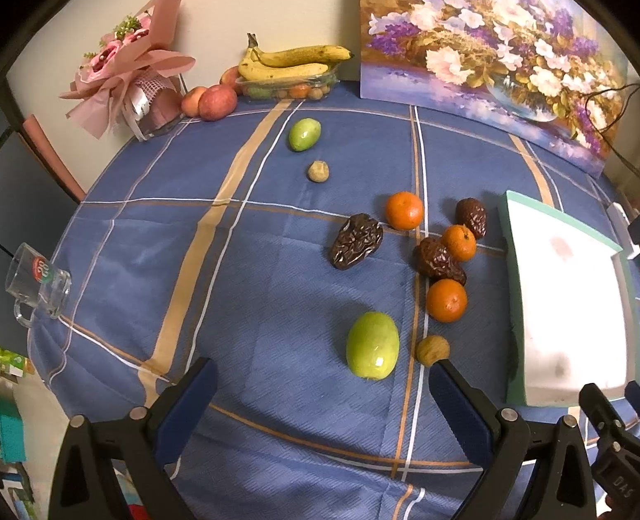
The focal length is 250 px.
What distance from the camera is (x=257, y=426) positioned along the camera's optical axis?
6.28 inches

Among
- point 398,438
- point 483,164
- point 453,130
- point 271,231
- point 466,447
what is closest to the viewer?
point 466,447

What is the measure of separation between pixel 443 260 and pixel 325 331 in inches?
4.51

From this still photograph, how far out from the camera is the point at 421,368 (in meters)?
0.175

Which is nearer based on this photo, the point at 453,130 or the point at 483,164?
the point at 483,164

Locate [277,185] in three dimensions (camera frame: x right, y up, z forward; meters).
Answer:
(-0.049, 0.087, 0.281)

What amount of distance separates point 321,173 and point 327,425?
24.3 cm

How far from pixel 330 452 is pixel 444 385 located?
11.9 cm

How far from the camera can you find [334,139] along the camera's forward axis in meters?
0.317

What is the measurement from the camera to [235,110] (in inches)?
15.90

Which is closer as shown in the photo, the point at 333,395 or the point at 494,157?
the point at 333,395

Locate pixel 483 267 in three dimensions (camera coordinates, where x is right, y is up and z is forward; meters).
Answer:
(0.161, -0.004, 0.213)

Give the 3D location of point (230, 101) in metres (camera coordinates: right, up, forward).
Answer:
(-0.160, 0.292, 0.374)

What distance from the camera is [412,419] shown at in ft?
0.508

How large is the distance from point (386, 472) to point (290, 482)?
0.072m

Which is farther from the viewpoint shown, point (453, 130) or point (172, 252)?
point (453, 130)

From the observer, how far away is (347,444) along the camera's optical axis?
0.488 ft

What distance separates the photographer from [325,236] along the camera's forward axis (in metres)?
0.242

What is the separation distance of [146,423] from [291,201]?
0.243m

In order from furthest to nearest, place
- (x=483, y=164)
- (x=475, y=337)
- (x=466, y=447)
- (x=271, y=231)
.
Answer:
1. (x=483, y=164)
2. (x=271, y=231)
3. (x=475, y=337)
4. (x=466, y=447)

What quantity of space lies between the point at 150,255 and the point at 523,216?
454 millimetres

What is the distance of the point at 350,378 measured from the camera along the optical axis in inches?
6.93

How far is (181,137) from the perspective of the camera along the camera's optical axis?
38.1 cm
